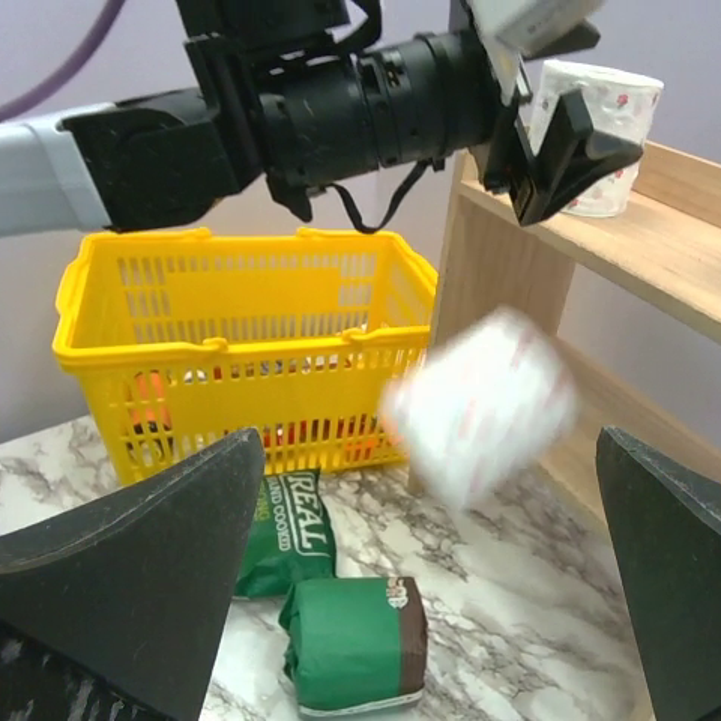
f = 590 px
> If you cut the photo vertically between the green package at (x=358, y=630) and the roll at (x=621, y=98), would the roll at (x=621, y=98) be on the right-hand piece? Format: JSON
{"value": "yes"}
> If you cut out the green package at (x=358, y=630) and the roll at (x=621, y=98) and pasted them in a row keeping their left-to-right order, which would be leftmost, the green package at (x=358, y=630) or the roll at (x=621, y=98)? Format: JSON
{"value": "the green package"}
